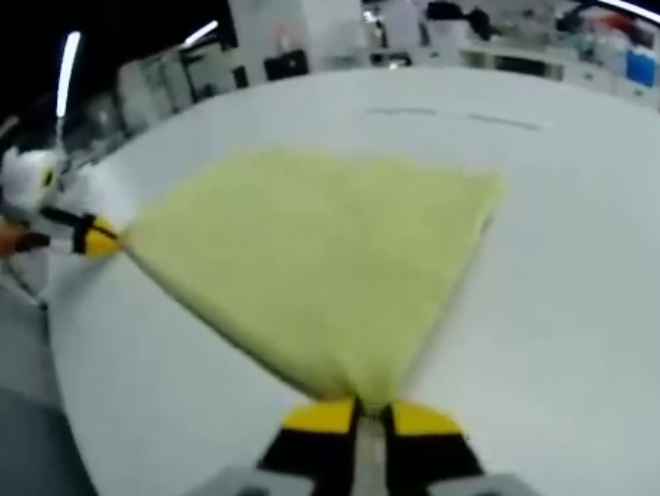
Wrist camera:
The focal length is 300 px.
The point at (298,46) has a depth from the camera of 92 in.
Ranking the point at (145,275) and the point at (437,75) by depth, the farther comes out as the point at (437,75).
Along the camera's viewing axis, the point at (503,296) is 6 in out.
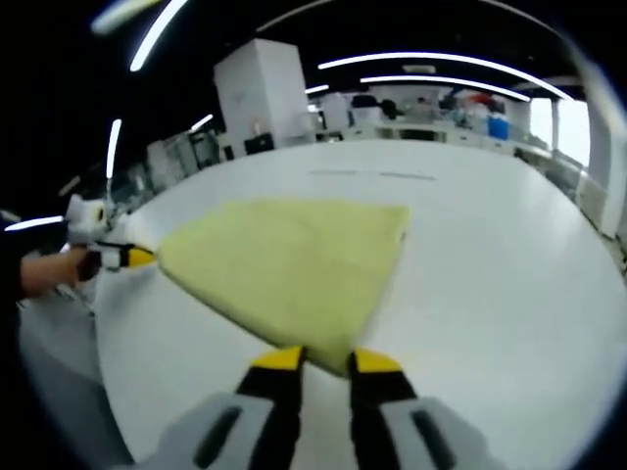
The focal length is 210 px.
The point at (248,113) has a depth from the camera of 89 in.
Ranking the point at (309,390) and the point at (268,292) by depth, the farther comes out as the point at (268,292).
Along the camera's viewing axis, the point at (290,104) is 96 in out.
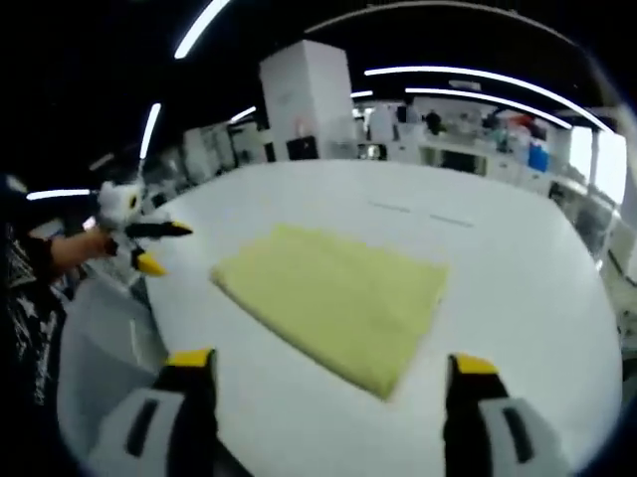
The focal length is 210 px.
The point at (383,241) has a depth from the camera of 15 in.
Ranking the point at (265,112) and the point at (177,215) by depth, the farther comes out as the point at (265,112).
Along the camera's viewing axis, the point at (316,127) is 95 in out.
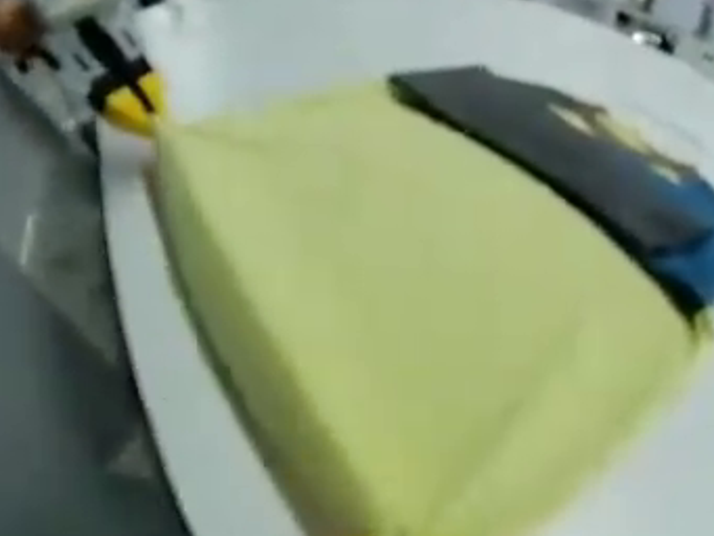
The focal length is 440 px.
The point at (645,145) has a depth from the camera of 13 in.
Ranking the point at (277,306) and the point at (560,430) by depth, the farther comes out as the point at (277,306).
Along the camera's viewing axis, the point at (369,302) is 7 in out.
